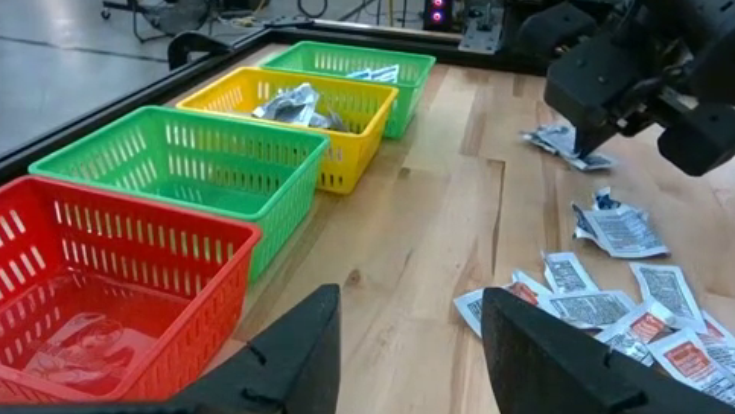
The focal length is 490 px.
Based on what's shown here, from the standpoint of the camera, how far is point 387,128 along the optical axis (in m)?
0.500

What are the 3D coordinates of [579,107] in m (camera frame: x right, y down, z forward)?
(0.143, -0.067, 0.333)

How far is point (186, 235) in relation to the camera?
0.905 ft

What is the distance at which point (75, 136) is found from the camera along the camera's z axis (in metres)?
0.457

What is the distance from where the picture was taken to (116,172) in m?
0.373

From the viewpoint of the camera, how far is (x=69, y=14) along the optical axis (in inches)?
156.37

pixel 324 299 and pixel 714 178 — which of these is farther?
pixel 714 178

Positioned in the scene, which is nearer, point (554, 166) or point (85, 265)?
point (85, 265)

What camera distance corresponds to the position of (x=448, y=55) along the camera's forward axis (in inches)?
30.12

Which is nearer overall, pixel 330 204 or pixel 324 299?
pixel 324 299

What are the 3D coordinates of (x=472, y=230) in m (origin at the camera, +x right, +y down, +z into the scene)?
(0.080, 0.018, 0.376)

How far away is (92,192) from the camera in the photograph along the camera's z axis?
28.5 centimetres

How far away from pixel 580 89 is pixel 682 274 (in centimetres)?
14.8

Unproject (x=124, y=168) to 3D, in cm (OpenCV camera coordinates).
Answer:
(-18.7, -3.0, 37.9)

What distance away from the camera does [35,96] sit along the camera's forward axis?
2645 millimetres

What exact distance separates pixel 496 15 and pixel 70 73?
2914 millimetres

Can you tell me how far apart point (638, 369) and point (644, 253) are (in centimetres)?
33.4

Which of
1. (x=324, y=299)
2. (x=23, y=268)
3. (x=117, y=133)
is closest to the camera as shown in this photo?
(x=324, y=299)

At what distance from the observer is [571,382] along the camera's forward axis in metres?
0.068

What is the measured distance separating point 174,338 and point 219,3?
466.7 cm

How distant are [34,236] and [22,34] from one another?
4.144 metres

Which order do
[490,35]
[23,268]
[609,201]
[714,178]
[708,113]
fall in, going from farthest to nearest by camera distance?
1. [490,35]
2. [714,178]
3. [609,201]
4. [708,113]
5. [23,268]

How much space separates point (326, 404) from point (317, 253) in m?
0.263
